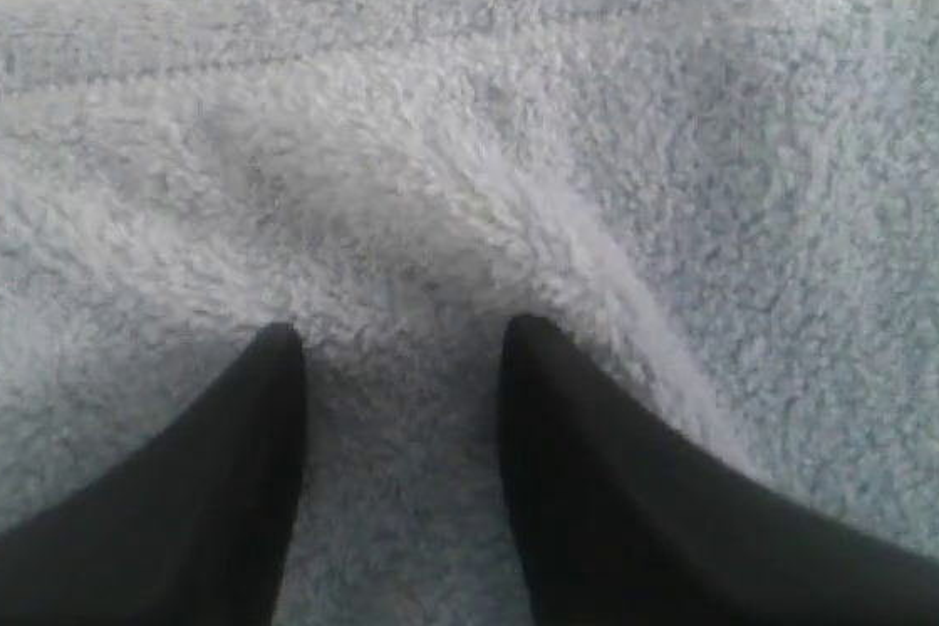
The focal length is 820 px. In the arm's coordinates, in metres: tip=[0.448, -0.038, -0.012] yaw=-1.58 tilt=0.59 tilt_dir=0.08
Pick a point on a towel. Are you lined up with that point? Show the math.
Towel: at (651, 131)
Where the gripper would land: (415, 419)
Error right in the picture ~ 0.036 m
Error up in the picture ~ 0.042 m
Picture right, in the arm's axes = (cos(yaw), sin(yaw)) = (cos(-1.58), sin(-1.58)) = (-0.009, -1.000)
Picture up, in the arm's axes = (-sin(yaw), cos(yaw)) = (1.000, -0.009)
Move = error right * picture right + error up * picture up = 0.036 * (-0.009, -1.000) + 0.042 * (1.000, -0.009) = (0.042, -0.036) m
Target = tip + move = (0.448, -0.038) + (0.042, -0.036) = (0.490, -0.074) m
Length of the move = sqrt(0.042**2 + (-0.036)**2) = 0.055 m
Lined up (within 0.02 m)? 0.055 >= 0.02, so no
